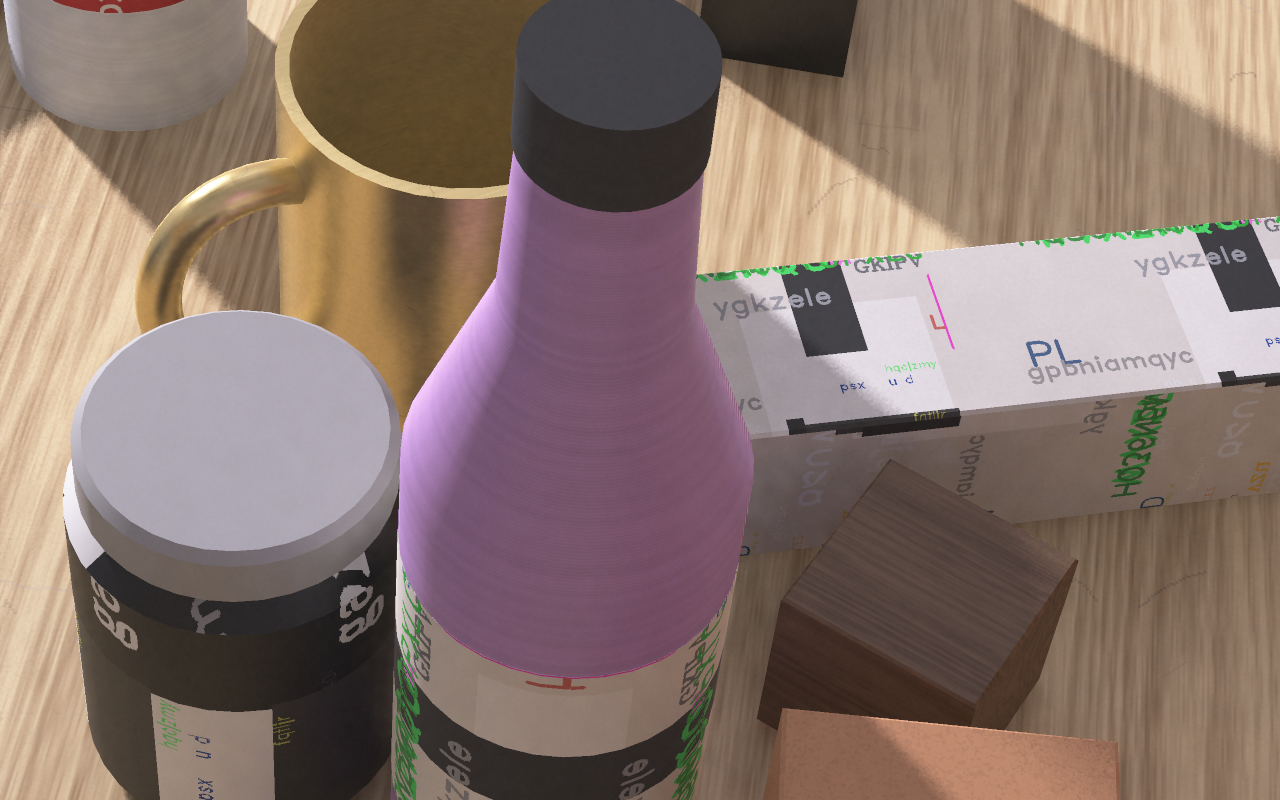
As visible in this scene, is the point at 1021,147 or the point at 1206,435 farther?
the point at 1021,147

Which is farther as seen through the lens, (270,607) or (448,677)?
(270,607)

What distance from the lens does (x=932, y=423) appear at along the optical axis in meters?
0.63

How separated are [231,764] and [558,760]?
0.09 metres

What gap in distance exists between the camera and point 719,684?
631 mm

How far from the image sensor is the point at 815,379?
0.63m

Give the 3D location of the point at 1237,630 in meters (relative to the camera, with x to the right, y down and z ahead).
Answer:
(0.134, 0.052, 0.651)

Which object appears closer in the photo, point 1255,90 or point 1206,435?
point 1206,435

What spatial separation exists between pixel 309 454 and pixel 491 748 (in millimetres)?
68

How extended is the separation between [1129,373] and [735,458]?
0.597 feet

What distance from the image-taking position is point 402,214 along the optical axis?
594 mm

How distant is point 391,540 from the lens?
0.55m

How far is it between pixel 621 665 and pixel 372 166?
0.22 meters

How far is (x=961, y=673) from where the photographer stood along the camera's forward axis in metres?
0.58

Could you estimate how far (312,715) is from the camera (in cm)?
56.5

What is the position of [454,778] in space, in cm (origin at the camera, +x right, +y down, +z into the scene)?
(-3.4, 6.9, 52.6)

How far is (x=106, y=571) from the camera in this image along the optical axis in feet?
1.77
